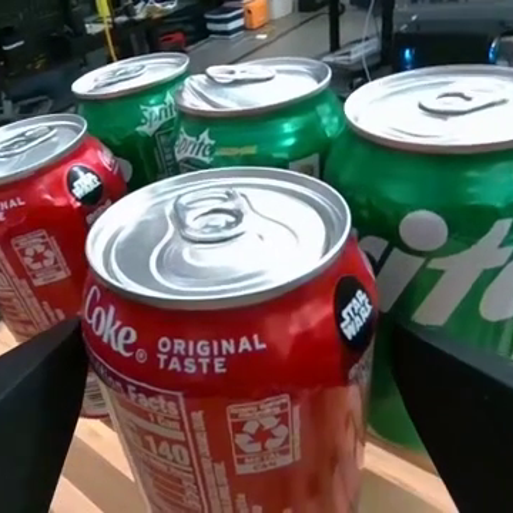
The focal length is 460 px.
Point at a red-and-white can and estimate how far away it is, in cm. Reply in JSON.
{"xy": [228, 312], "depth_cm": 7.8}
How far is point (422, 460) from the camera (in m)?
0.167
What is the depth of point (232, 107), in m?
0.149
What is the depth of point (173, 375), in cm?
8.0
